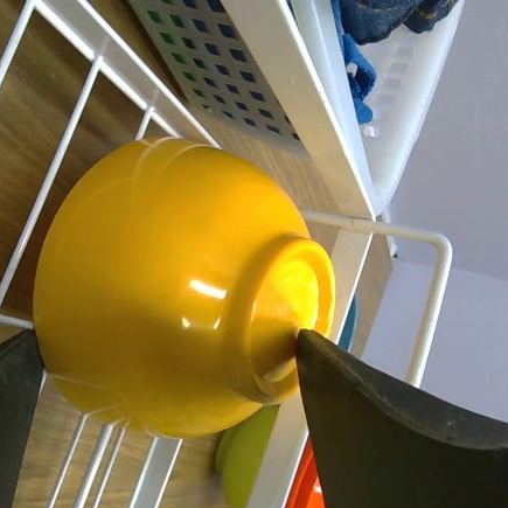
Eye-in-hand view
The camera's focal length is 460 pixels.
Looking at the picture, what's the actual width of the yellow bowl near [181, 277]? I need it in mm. Approximately 83 millimetres.
